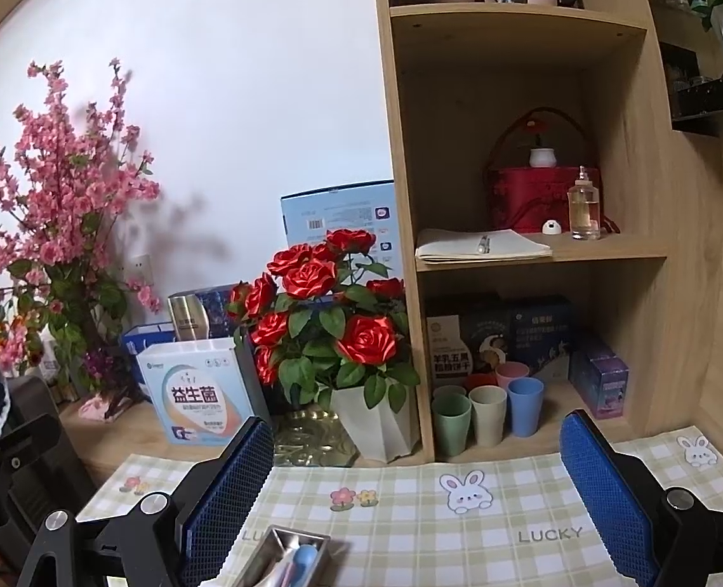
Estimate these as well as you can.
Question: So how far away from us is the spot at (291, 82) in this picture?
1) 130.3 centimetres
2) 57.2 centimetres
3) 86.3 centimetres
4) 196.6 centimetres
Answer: 3) 86.3 centimetres

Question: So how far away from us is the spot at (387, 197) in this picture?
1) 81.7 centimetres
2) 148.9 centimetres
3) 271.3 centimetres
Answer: 1) 81.7 centimetres

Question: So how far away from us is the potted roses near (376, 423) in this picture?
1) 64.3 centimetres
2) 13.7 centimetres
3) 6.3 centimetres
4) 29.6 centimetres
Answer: 1) 64.3 centimetres

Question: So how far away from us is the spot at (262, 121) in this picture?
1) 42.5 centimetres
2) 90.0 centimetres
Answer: 2) 90.0 centimetres

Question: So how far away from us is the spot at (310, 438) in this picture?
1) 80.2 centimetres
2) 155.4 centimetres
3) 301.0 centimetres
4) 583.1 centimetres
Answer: 1) 80.2 centimetres

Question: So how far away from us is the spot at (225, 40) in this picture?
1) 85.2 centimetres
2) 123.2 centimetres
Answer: 1) 85.2 centimetres

